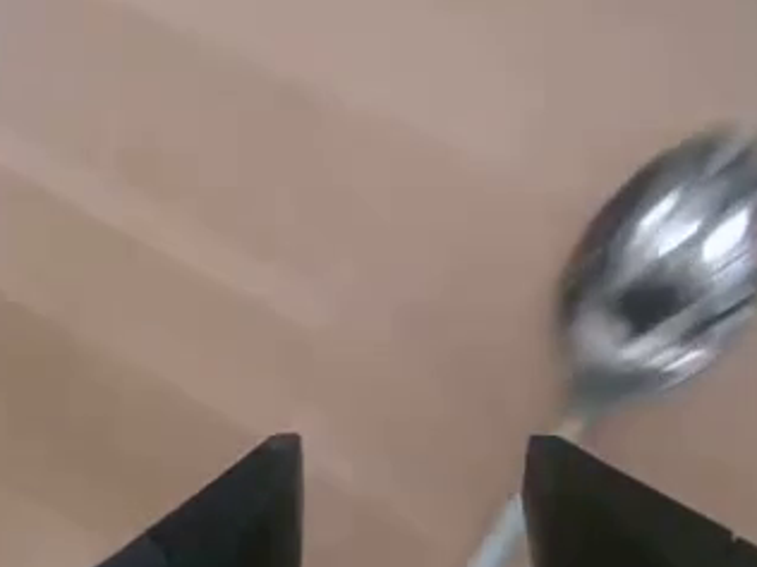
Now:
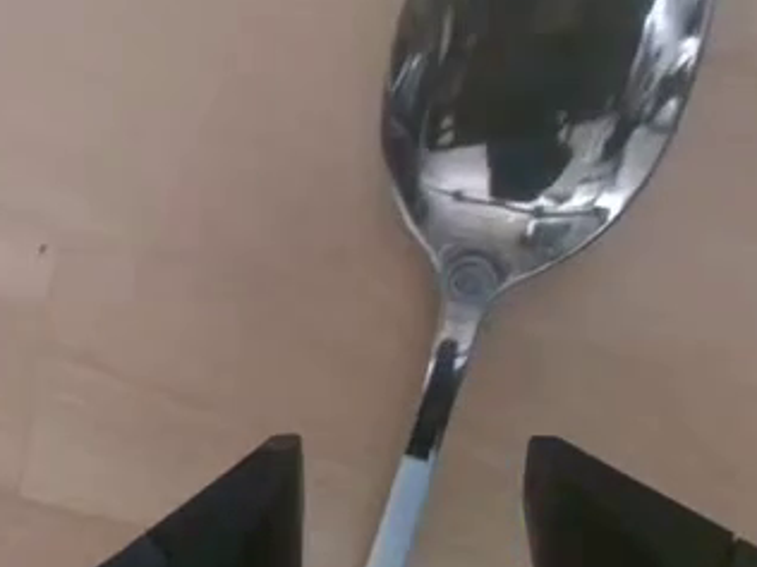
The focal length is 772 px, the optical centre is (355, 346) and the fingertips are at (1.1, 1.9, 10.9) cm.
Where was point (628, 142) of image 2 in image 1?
[712, 327]
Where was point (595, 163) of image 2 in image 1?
[688, 335]
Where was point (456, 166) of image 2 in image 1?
[596, 321]
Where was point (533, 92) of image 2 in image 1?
[654, 286]
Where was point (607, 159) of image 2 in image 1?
[696, 334]
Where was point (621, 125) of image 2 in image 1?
[709, 316]
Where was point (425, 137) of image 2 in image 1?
[584, 300]
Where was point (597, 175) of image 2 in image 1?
[688, 341]
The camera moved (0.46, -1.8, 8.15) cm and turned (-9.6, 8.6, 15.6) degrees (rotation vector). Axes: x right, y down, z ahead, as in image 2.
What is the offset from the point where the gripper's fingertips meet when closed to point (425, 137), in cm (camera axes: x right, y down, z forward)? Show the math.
In image 1: (584, 300)
Lens distortion: too large to triangulate
Estimated depth ≈ 11.7 cm
Right of the camera = (x − centre x) × depth / focal length = (425 − 355) × 11.7 / 772 = 1.1 cm
Down from the camera = (y − centre y) × depth / focal length = (137 − 346) × 11.7 / 772 = -3.2 cm
Offset = (right, down, depth) − fingertips = (1.1, -3.2, 11.7) − (1.1, 1.9, 10.9) = (0.0, -5.1, 0.8) cm
Between the fingers? no
